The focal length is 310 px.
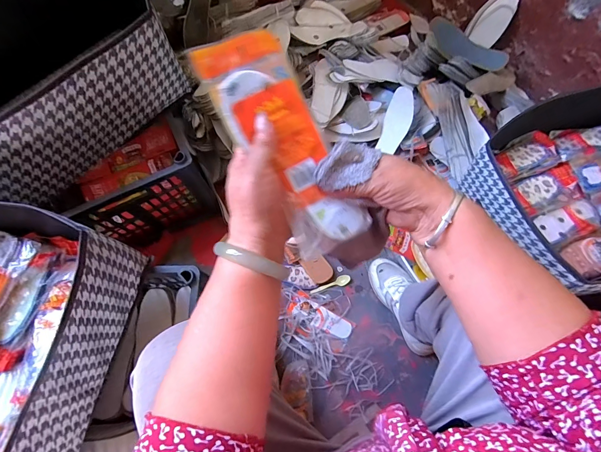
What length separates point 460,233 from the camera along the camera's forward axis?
0.28 meters

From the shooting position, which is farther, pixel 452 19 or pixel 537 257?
pixel 452 19

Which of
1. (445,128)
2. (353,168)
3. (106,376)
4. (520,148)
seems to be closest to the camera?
(353,168)

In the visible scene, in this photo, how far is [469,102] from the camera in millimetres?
826

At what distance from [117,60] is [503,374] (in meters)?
0.67

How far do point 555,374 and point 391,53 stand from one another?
0.95 metres

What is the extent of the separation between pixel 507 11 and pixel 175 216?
1.09m

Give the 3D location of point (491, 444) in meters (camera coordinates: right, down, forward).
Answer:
(0.143, 0.163, 0.233)

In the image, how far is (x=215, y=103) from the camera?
0.925 feet

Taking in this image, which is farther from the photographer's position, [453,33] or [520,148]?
[453,33]

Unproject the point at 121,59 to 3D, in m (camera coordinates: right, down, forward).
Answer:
(-0.299, -0.276, 0.519)

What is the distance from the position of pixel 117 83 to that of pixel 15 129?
0.548 ft

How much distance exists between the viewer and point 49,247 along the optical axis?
1.738 ft

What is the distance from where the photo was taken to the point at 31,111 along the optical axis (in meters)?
0.47

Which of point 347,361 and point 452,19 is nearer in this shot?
point 347,361

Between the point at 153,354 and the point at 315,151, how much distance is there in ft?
0.88

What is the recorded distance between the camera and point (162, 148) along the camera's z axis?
85.6cm

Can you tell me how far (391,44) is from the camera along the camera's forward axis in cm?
94.6

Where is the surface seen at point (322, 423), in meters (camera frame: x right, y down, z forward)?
(0.051, 0.451, 0.714)

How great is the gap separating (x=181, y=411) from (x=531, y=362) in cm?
28.5

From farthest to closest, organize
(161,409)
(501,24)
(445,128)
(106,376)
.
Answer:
(501,24)
(445,128)
(106,376)
(161,409)

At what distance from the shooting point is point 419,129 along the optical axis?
2.581ft

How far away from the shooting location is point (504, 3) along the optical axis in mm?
883
